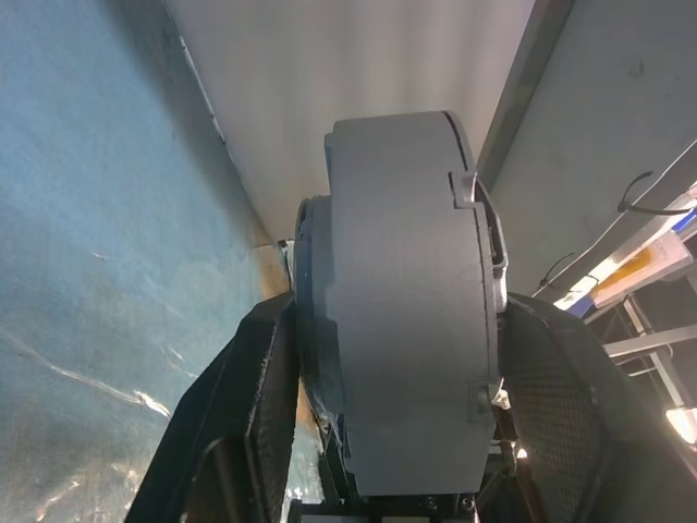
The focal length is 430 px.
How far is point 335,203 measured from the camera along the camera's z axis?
0.294 feet

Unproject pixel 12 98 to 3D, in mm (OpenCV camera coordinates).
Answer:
(-147, -72, 182)

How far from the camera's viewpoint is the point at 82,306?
19.5cm

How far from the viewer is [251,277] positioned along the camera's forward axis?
2.108 ft

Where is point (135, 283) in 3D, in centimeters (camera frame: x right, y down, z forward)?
(-12.9, 1.2, 25.4)

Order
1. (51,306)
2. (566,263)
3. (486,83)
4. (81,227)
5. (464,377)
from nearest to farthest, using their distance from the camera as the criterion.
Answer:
1. (464,377)
2. (51,306)
3. (81,227)
4. (566,263)
5. (486,83)

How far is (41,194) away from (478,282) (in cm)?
19.4

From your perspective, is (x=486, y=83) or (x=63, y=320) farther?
(x=486, y=83)

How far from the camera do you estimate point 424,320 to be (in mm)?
84

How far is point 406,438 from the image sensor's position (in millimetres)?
92

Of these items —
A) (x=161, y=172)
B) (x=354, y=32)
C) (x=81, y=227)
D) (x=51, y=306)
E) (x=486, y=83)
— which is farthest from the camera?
(x=486, y=83)

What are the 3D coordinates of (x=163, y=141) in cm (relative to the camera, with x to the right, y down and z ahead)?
(-16.7, -10.9, 37.7)

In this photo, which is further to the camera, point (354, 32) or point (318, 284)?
point (354, 32)

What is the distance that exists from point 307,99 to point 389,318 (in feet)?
2.091

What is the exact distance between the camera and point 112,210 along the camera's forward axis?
0.812 ft

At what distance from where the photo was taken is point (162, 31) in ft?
1.508

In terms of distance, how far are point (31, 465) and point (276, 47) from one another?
1.817 ft

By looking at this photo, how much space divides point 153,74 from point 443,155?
1.267 feet

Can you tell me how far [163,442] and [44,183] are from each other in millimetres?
179

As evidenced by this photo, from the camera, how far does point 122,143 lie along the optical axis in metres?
0.286

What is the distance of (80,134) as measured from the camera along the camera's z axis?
0.760 ft

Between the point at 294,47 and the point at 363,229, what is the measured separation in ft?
1.860
